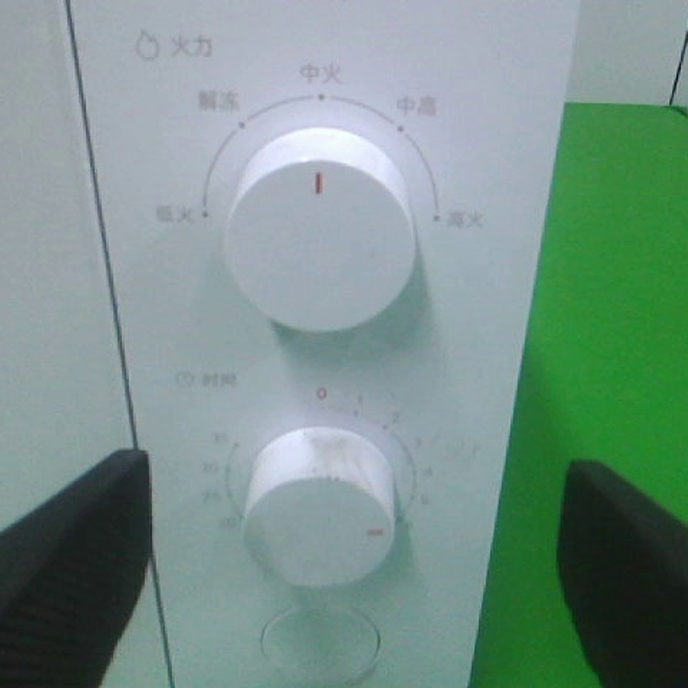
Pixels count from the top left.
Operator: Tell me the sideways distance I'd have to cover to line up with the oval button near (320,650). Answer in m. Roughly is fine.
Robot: Left by 0.01 m
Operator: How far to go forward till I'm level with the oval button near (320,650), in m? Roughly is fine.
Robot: 0.07 m
